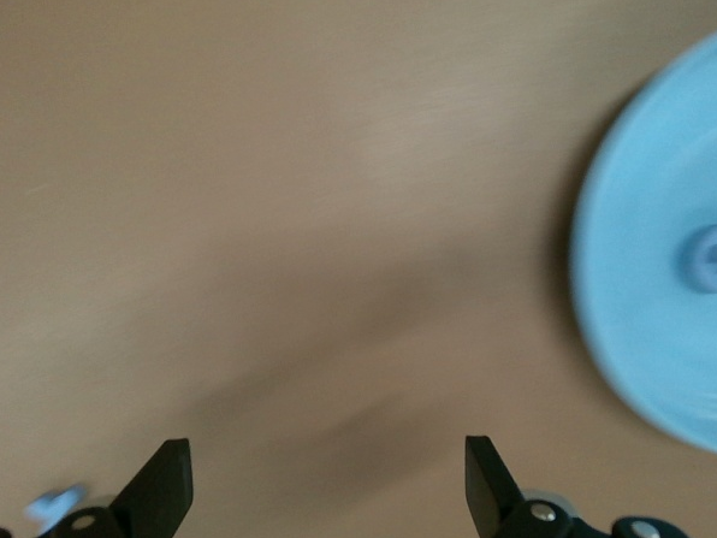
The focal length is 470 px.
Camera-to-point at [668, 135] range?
212 millimetres

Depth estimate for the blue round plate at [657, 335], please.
225 millimetres

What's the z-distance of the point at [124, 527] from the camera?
109 millimetres

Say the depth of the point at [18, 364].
238 millimetres

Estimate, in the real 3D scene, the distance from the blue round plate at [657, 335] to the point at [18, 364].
323 millimetres

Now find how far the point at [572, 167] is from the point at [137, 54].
209 millimetres

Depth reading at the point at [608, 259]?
218 millimetres

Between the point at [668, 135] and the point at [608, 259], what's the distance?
62 millimetres

